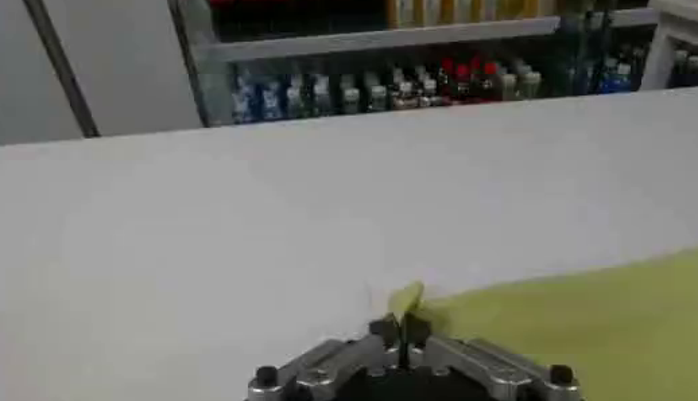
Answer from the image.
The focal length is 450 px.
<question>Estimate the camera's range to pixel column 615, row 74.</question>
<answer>About 1.228 meters.</answer>
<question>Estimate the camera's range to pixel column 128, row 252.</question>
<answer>About 0.316 meters.</answer>
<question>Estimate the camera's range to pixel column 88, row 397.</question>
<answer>About 0.218 meters.</answer>
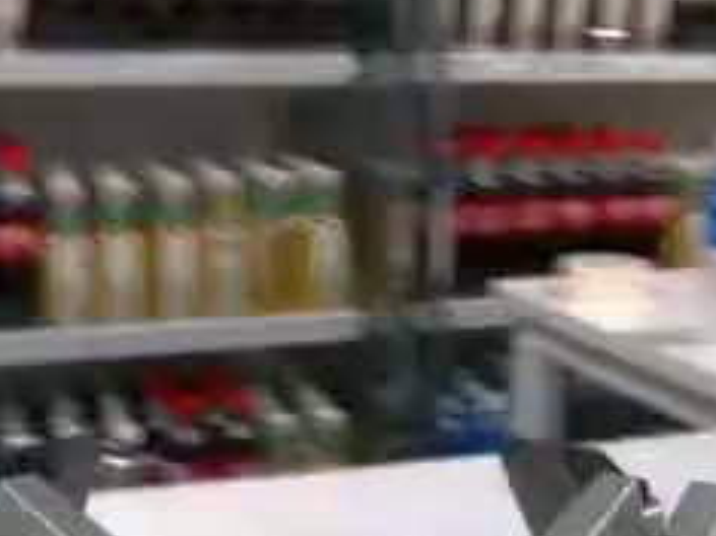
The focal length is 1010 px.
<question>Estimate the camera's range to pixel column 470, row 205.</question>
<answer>About 1.511 meters.</answer>
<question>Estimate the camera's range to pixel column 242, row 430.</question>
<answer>About 1.398 meters.</answer>
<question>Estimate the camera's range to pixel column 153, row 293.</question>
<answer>About 1.353 meters.</answer>
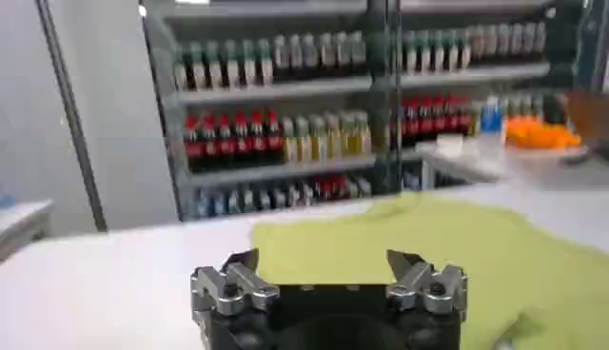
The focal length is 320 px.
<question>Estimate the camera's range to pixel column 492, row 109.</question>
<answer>About 1.049 meters.</answer>
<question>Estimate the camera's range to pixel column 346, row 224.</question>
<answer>About 0.661 meters.</answer>
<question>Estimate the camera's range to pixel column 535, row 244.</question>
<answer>About 0.519 meters.</answer>
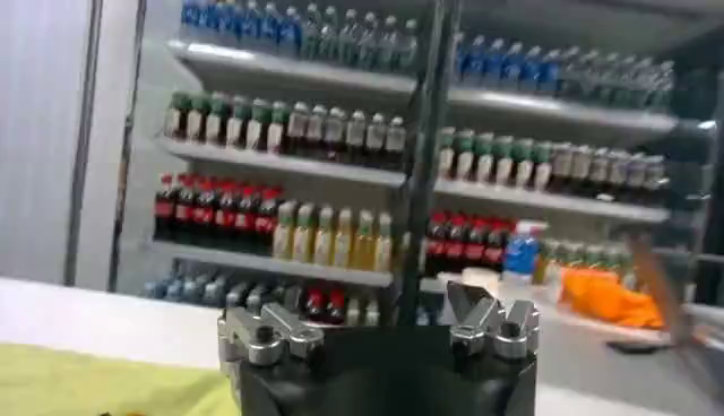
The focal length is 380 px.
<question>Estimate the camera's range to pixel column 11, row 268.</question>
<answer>About 1.903 meters.</answer>
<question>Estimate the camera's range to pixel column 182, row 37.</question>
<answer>About 1.350 meters.</answer>
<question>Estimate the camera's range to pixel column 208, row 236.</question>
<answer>About 1.345 meters.</answer>
